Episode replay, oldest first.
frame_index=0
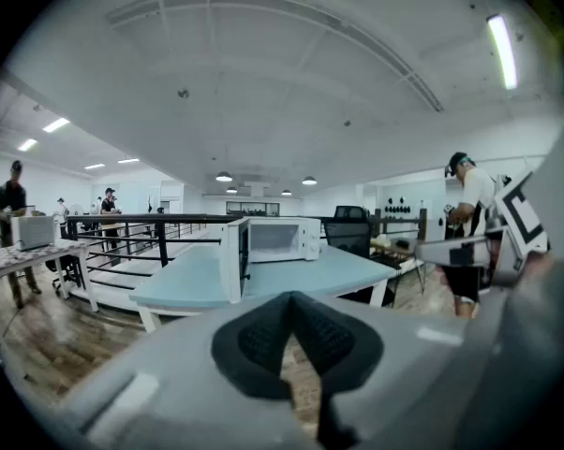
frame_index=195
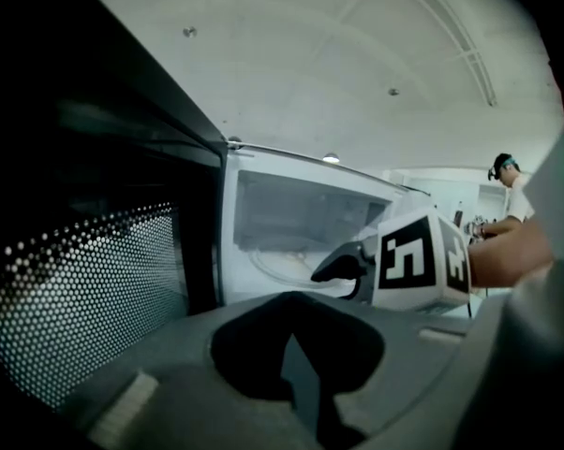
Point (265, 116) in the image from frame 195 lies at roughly 123.5 in from the camera.
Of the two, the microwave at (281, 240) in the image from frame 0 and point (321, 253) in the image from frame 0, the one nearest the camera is the microwave at (281, 240) in the image from frame 0.
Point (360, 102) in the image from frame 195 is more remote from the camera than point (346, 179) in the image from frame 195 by 77.3 in.
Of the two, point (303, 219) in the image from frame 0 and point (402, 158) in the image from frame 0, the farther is point (402, 158) in the image from frame 0.
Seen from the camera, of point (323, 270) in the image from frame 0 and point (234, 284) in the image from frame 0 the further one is point (323, 270) in the image from frame 0.
